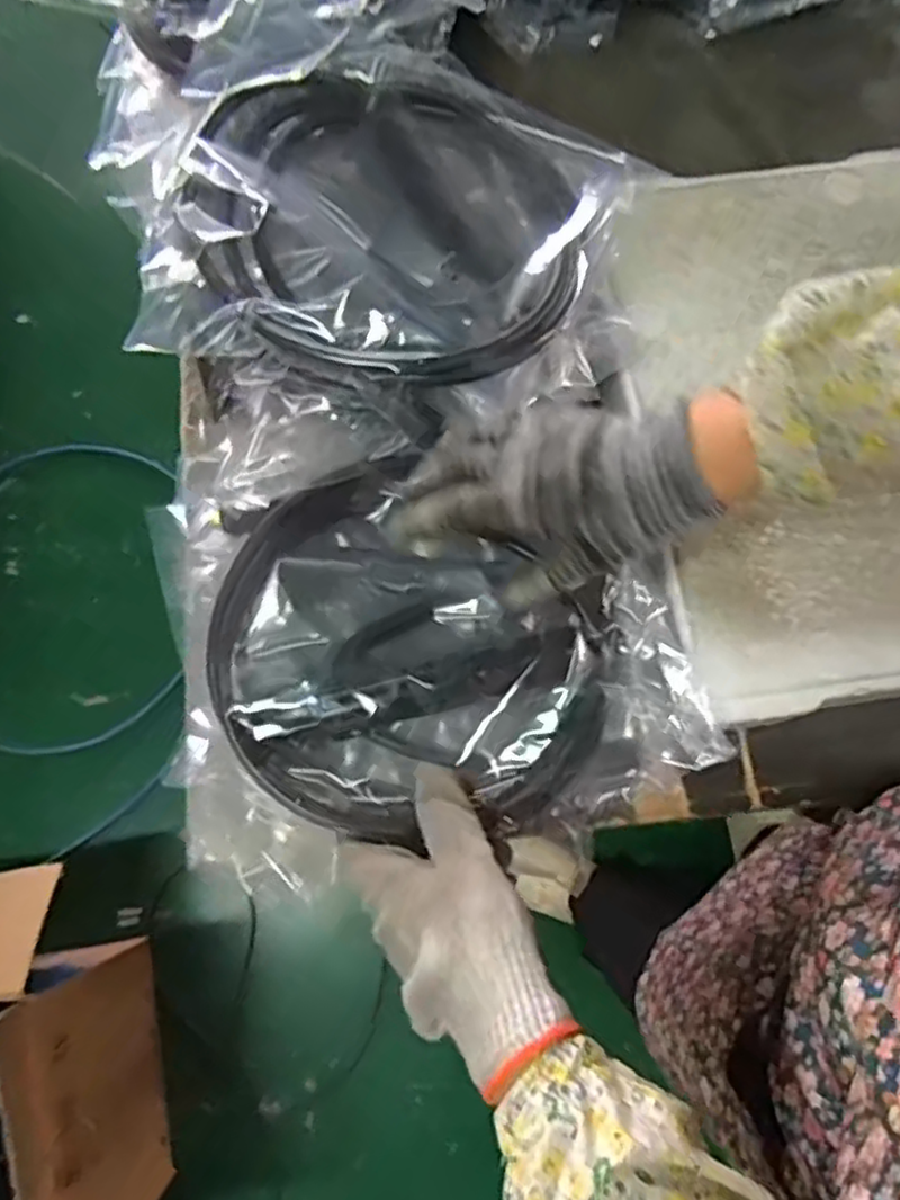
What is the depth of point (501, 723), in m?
0.429
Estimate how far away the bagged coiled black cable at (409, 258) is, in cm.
47.3
